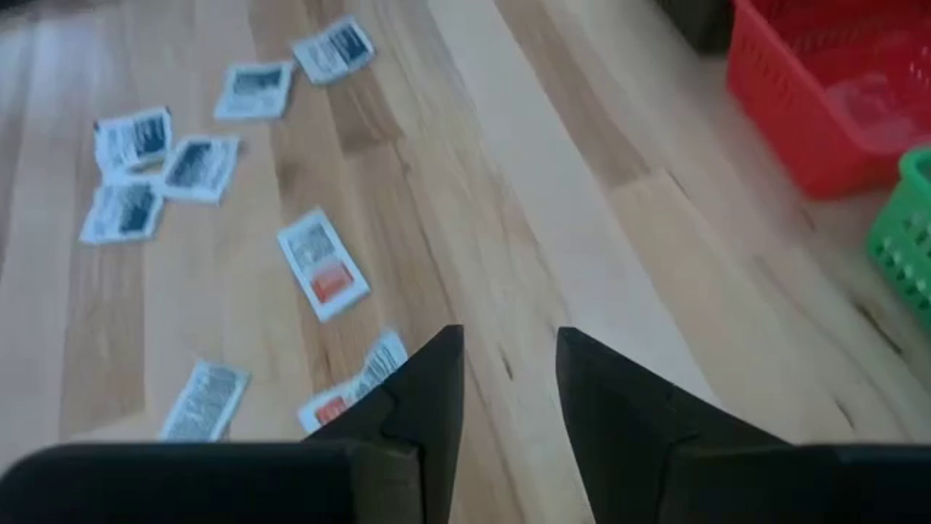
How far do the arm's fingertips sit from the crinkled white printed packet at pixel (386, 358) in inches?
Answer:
Right now, the crinkled white printed packet at pixel (386, 358) is 5.2 in from the gripper tips.
